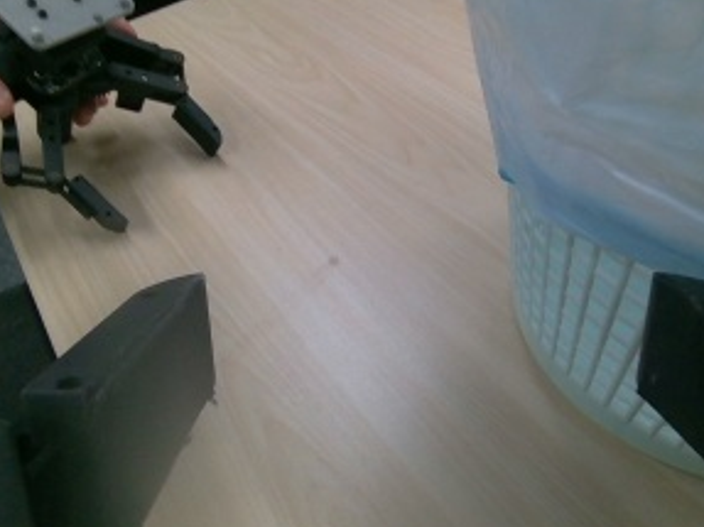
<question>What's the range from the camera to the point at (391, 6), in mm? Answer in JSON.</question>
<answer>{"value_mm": 509}</answer>
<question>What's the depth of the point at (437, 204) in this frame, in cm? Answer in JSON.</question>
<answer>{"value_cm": 33.1}</answer>
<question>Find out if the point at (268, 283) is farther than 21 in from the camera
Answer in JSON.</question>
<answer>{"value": false}</answer>
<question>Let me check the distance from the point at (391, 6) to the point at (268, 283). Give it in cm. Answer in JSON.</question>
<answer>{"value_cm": 33.8}</answer>
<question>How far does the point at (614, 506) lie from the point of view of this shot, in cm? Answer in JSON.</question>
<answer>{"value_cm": 21.0}</answer>
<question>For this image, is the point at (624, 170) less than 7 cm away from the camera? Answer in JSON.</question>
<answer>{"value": false}</answer>
